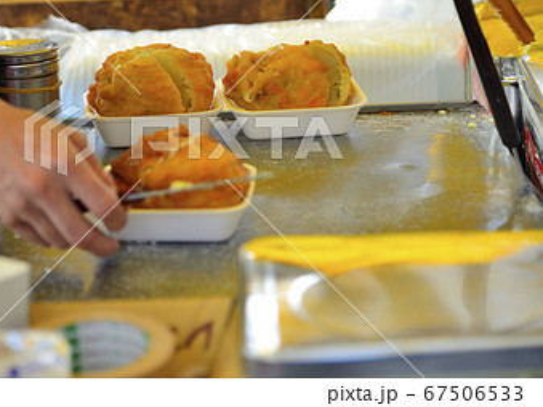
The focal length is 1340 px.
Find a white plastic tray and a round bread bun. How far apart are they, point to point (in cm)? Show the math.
White plastic tray: at (298, 119), depth ≈ 124.7 cm
Round bread bun: at (180, 169), depth ≈ 107.9 cm
Difference in the image plane ≈ 11.9 cm
Depth difference = 124.7 - 107.9 = 16.8 cm
Straight-line distance = √(difference in the image plane² + depth difference²) = √(11.9² + 16.8²) = 20.6 cm
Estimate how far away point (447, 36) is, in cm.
155.2
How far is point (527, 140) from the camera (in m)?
1.183
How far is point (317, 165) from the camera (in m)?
1.203
